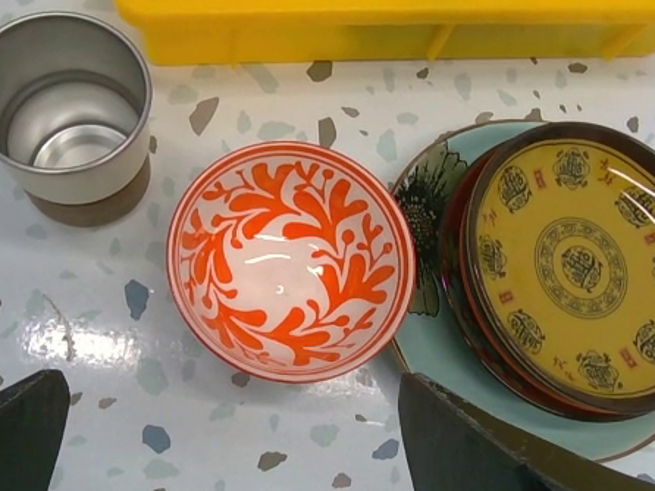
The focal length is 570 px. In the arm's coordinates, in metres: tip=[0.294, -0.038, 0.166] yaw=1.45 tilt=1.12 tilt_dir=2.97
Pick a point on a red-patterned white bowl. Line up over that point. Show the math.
Red-patterned white bowl: pixel (291, 262)
Spot straight below the gripper: (212, 420)
Gap right in the image ≈ 0.038 m
Gap up in the image ≈ 0.081 m
Image right, in the arm's axes = (cos(yaw), sin(yaw)) = (cos(1.45), sin(1.45)) = (0.121, 0.993)
Image up, in the arm's axes = (-sin(yaw), cos(yaw)) = (-0.993, 0.121)
Move = gap right × image right + gap up × image up = 0.038 × (0.121, 0.993) + 0.081 × (-0.993, 0.121) = (-0.076, 0.048) m
Goal = tip + move = (0.294, -0.038) + (-0.076, 0.048) = (0.218, 0.010) m
Distance to move = √((-0.076)² + 0.048²) = 0.090 m
Already lined up (within 0.02 m)? 0.090 ≥ 0.02, so no
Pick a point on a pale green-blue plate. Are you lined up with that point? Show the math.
Pale green-blue plate: pixel (431, 360)
Spot straight below the gripper: (212, 420)
Gap right in the image ≈ 0.112 m
Gap up in the image ≈ 0.030 m
Image right, in the arm's axes = (cos(yaw), sin(yaw)) = (cos(1.45), sin(1.45)) = (0.121, 0.993)
Image up, in the arm's axes = (-sin(yaw), cos(yaw)) = (-0.993, 0.121)
Move = gap right × image right + gap up × image up = 0.112 × (0.121, 0.993) + 0.030 × (-0.993, 0.121) = (-0.016, 0.115) m
Goal = tip + move = (0.294, -0.038) + (-0.016, 0.115) = (0.278, 0.077) m
Distance to move = √((-0.016)² + 0.115²) = 0.116 m
Lined up (within 0.02 m)? 0.116 ≥ 0.02, so no
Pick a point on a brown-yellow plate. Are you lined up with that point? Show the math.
Brown-yellow plate: pixel (585, 269)
Spot straight below the gripper: (212, 420)
Gap right in the image ≈ 0.189 m
Gap up in the image ≈ 0.074 m
Image right, in the arm's axes = (cos(yaw), sin(yaw)) = (cos(1.45), sin(1.45)) = (0.121, 0.993)
Image up, in the arm's axes = (-sin(yaw), cos(yaw)) = (-0.993, 0.121)
Move = gap right × image right + gap up × image up = 0.189 × (0.121, 0.993) + 0.074 × (-0.993, 0.121) = (-0.051, 0.197) m
Goal = tip + move = (0.294, -0.038) + (-0.051, 0.197) = (0.243, 0.159) m
Distance to move = √((-0.051)² + 0.197²) = 0.203 m
Lined up (within 0.02 m)? 0.203 ≥ 0.02, so no
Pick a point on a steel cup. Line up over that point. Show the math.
Steel cup: pixel (59, 102)
Spot straight below the gripper: (212, 420)
Gap right in the image ≈ -0.086 m
Gap up in the image ≈ 0.161 m
Image right, in the arm's axes = (cos(yaw), sin(yaw)) = (cos(1.45), sin(1.45)) = (0.121, 0.993)
Image up, in the arm's axes = (-sin(yaw), cos(yaw)) = (-0.993, 0.121)
Move = gap right × image right + gap up × image up = -0.086 × (0.121, 0.993) + 0.161 × (-0.993, 0.121) = (-0.170, -0.066) m
Goal = tip + move = (0.294, -0.038) + (-0.170, -0.066) = (0.124, -0.104) m
Distance to move = √((-0.170)² + (-0.066)²) = 0.182 m
Already lined up (within 0.02 m)? 0.182 ≥ 0.02, so no
